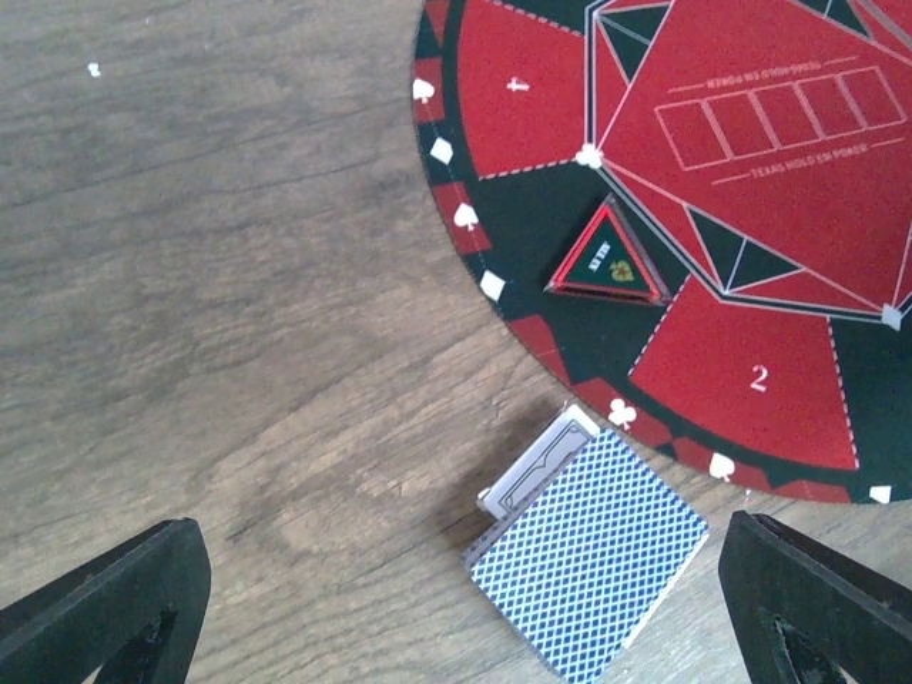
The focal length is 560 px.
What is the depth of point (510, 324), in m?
0.291
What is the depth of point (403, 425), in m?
0.270
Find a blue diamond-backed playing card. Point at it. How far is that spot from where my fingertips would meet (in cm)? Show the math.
Where the fingertips would meet: pixel (465, 550), depth ≈ 9.5 cm
Blue diamond-backed playing card: pixel (577, 569), depth ≈ 22.7 cm
Ahead = object depth − fingertip depth = 22.7 − 9.5 = 13.2 cm
Right of the fingertips ≈ 4.7 cm
Down from the fingertips ≈ 5.6 cm
Total distance = √(ahead² + right² + down²) = √(13.2² + 4.7² + 5.6²) = 15.1 cm
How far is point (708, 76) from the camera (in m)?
0.362
